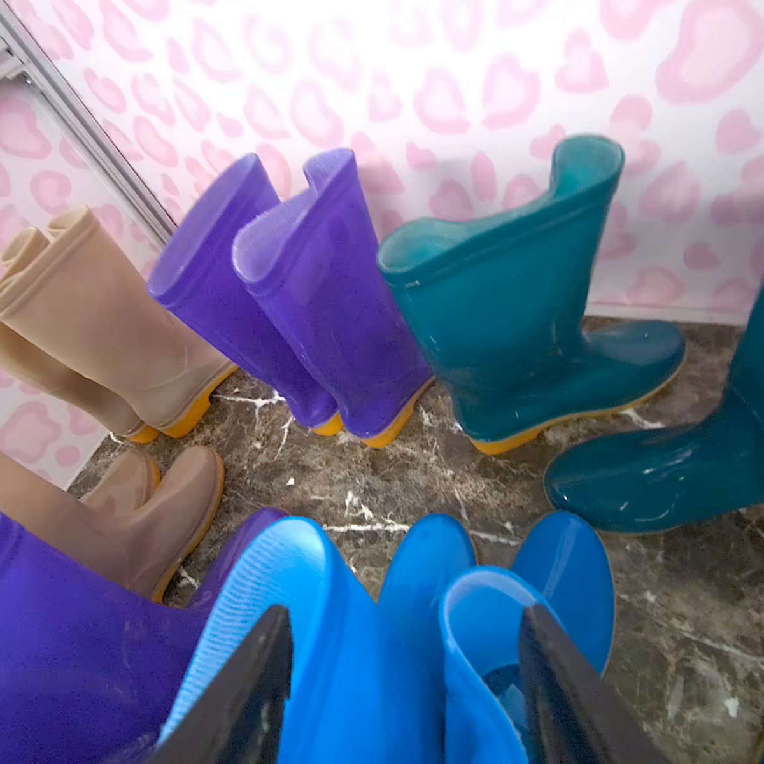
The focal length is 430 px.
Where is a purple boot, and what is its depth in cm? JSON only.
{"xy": [305, 250], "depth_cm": 32.7}
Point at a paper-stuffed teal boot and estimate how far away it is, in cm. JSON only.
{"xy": [488, 282], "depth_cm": 27.5}
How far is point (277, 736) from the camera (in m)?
0.084
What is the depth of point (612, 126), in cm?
40.2
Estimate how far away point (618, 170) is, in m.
0.245
